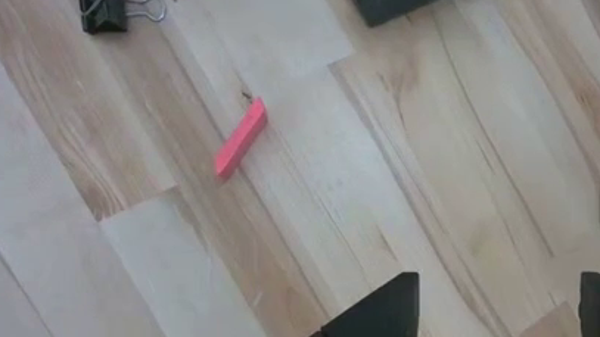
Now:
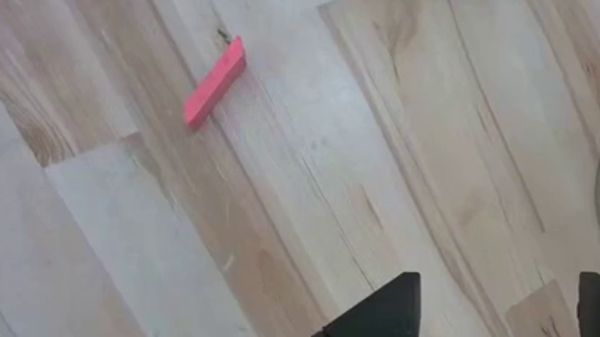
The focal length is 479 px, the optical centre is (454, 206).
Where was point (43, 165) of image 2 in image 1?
[98, 219]
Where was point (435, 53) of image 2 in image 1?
[437, 97]
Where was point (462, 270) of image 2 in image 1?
[474, 295]
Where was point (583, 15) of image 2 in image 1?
[573, 51]
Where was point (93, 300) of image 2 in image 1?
out of view
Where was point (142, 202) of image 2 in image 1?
[180, 247]
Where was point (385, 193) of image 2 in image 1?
[397, 227]
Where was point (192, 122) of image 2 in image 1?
[222, 174]
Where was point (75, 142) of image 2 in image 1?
[124, 197]
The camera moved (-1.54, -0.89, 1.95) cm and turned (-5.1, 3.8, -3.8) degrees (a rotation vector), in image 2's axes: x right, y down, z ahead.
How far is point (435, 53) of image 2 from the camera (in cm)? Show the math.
Match in image 1: (437, 97)
Lens distortion: small
Without the rotation = (437, 97) rotated by (5.1, -3.8, 3.8) degrees = (413, 49)
Parallax in x = 413 - 435 = -22 px
Pixels from centre = 413 - 454 = -41 px
Depth = (focal length · move right - pixels from centre · move ahead) / parallax = (479 · (-1.54) - (-41) · 1.95) / (-22) = (-737.66 - (-79.95)) / (-22) = -657.71 / (-22) = 29.9 cm
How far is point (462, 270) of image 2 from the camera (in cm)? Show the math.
Match in image 1: (474, 295)
Lens distortion: small
Without the rotation = (474, 295) rotated by (5.1, -3.8, 3.8) degrees = (438, 252)
Parallax in x = 438 - 462 = -24 px
Pixels from centre = 438 - 454 = -16 px
Depth = (focal length · move right - pixels from centre · move ahead) / parallax = (479 · (-1.54) - (-16) · 1.95) / (-24) = (-737.66 - (-31.2)) / (-24) = -706.46 / (-24) = 29.4 cm
